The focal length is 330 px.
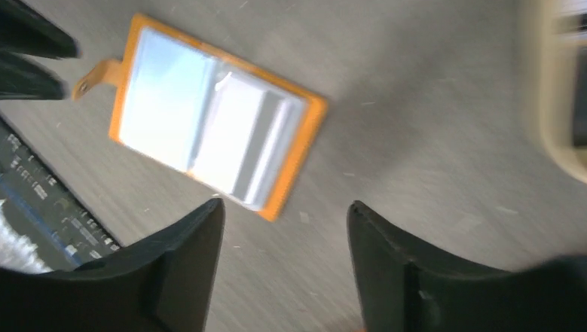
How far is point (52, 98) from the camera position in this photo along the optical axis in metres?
0.17

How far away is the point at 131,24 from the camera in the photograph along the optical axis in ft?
0.81

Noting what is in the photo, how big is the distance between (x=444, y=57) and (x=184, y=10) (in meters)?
0.18

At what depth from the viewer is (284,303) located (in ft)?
0.94

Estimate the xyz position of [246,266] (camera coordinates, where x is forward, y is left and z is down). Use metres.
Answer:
(0.287, 0.042, 0.089)

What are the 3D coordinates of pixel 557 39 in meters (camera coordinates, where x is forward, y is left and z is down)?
(0.165, -0.134, -0.064)

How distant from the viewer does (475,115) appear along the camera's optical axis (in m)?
0.20

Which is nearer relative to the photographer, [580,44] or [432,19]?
[580,44]

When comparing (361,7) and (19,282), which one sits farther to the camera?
(361,7)

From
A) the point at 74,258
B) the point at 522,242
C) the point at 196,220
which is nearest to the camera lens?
the point at 196,220

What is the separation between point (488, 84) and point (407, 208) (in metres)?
0.09

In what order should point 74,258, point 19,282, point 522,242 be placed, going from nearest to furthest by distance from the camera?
point 19,282, point 522,242, point 74,258

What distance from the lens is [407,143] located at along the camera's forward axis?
216 millimetres

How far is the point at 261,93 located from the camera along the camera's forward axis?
0.23m

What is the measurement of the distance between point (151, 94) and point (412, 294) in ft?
0.79

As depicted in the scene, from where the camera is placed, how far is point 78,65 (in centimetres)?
27.4

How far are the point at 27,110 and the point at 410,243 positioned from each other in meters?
0.37

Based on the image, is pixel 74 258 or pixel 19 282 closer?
pixel 19 282

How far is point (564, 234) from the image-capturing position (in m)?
0.20

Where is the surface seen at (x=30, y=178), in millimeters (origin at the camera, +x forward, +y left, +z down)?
(333, 274, 13)

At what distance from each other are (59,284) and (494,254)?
248mm

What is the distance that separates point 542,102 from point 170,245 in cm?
21.1

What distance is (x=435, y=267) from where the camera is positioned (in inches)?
2.79
